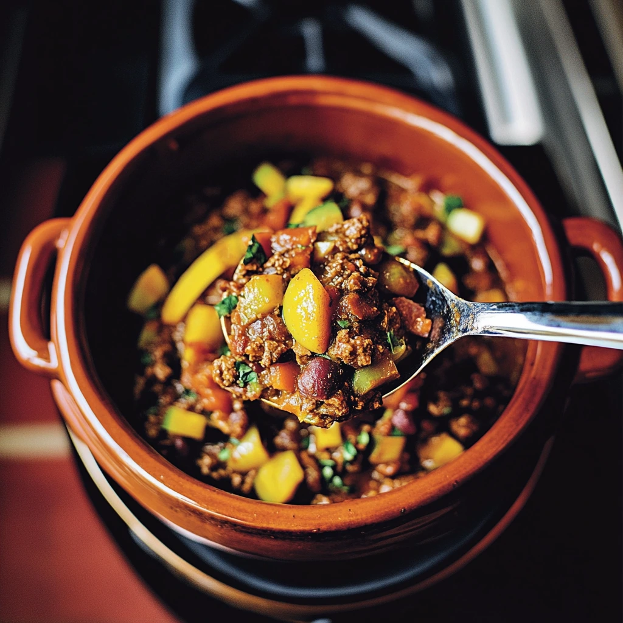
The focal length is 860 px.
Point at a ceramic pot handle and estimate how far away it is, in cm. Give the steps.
Location: (31, 297)
Edges: (28, 368), (42, 222)
Span in pixels = √((42 − 28)² + (368 − 222)²) = 147 px
Actual span ≈ 5.6 cm
Depth = focal length × actual span / span in pixels = 860 × 5.6 / 147 = 32.8 cm
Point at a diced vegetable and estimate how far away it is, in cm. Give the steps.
Location: (204, 274)
Edges: (162, 320), (247, 230)
Span in pixels = √((247 − 162)² + (320 − 230)²) = 124 px
Actual span ≈ 5.2 cm
Depth = focal length × actual span / span in pixels = 860 × 5.2 / 124 = 36.1 cm
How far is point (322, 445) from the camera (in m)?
0.344
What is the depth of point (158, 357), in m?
0.358
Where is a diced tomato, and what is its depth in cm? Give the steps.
Location: (292, 238)
Edges: (271, 243), (315, 233)
Span in pixels = √((315 − 271)² + (243 − 233)²) = 45 px
Actual span ≈ 1.7 cm
Depth = focal length × actual span / span in pixels = 860 × 1.7 / 45 = 32.5 cm
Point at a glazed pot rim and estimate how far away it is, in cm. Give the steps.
Location: (235, 506)
Edges: (81, 435), (538, 203)
Span in pixels = √((538 − 81)² + (435 − 203)²) = 513 px
Actual span ≈ 18.7 cm
Depth = focal length × actual span / span in pixels = 860 × 18.7 / 513 = 31.3 cm
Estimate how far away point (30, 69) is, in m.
0.438
